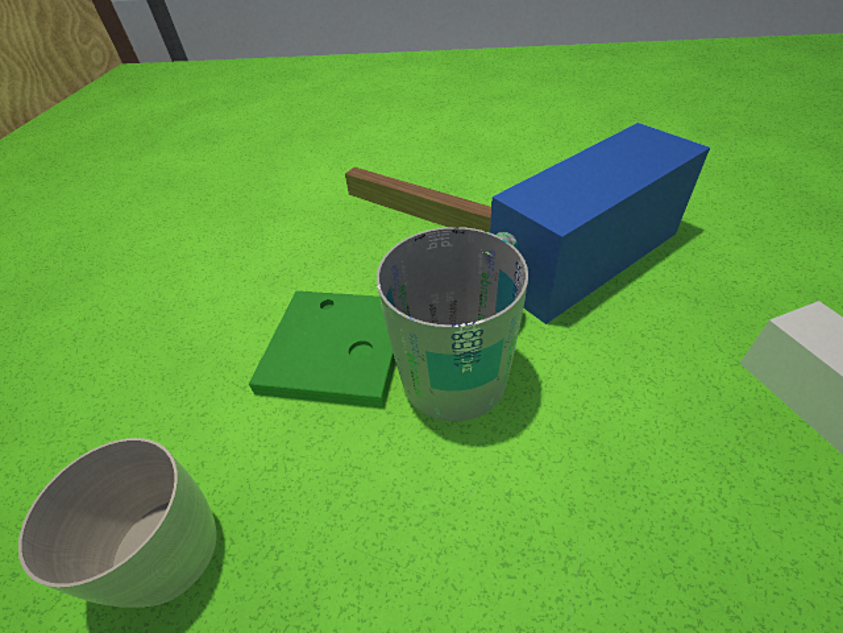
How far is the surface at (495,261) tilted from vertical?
2 deg
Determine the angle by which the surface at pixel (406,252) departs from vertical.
1 deg
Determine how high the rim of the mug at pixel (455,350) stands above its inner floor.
3.1 inches
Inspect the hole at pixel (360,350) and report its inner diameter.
0.6 inches
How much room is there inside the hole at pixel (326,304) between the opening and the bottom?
0.2 inches
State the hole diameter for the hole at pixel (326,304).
0.4 inches
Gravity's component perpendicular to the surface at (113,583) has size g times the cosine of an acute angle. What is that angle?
89 deg
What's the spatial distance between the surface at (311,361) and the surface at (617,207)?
7.9 inches
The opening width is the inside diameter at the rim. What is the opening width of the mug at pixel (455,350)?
2.7 inches
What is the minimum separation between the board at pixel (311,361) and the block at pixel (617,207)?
2.4 inches
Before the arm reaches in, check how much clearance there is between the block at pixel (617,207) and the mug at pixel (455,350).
0.3 inches
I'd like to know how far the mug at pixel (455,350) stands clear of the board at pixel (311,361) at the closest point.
0.2 inches
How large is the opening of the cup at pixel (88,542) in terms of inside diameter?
2.1 inches
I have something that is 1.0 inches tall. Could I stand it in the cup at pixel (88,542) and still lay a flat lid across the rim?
yes
